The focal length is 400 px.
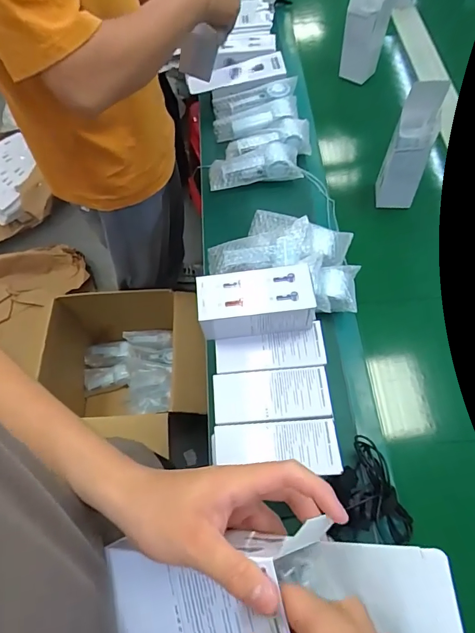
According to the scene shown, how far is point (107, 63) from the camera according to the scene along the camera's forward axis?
1.750 feet

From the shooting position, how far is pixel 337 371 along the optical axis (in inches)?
28.68

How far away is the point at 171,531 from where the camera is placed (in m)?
0.265

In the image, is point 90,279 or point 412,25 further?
point 90,279

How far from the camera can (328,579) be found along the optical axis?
288 millimetres

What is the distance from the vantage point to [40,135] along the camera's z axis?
74.0 cm

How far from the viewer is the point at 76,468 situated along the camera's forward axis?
0.301m

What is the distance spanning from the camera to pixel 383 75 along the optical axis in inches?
44.93

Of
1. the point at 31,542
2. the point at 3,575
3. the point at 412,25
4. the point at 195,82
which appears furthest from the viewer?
the point at 412,25

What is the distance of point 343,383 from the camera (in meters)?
0.724

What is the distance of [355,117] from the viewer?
49.91 inches

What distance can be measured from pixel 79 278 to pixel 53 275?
0.119 metres

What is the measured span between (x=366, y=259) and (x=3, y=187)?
5.862ft

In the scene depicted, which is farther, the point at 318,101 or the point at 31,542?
the point at 318,101

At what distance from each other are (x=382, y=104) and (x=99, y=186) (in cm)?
89.5

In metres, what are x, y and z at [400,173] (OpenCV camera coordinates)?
(0.341, -0.299, 0.842)

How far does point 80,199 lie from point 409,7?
4.194 feet

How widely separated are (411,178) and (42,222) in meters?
1.735

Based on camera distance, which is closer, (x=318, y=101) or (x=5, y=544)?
(x=5, y=544)

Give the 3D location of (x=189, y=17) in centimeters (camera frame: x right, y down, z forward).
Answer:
(-6.9, -43.0, 57.9)

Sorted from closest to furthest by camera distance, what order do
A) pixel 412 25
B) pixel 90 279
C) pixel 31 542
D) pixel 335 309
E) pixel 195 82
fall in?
pixel 31 542
pixel 335 309
pixel 195 82
pixel 412 25
pixel 90 279

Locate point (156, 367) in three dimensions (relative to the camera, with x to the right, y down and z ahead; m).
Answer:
(-0.301, 0.189, 1.488)

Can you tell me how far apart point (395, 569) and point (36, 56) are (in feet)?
2.166
